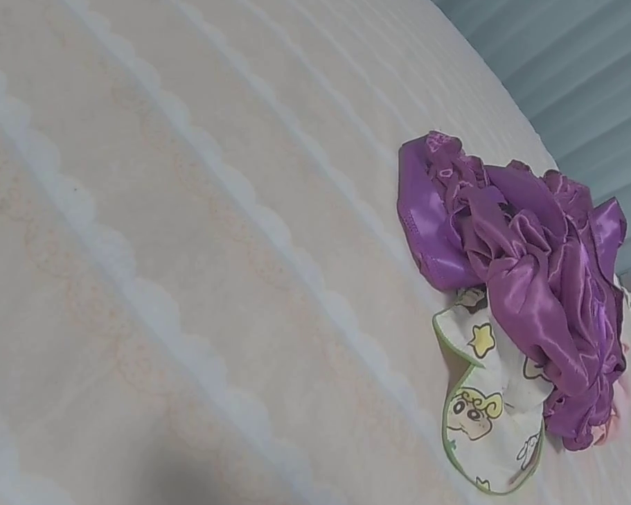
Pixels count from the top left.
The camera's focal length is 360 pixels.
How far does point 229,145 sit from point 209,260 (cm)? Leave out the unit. 7.5
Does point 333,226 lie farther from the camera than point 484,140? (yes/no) No.
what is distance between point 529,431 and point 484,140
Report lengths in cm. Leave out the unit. 44.0
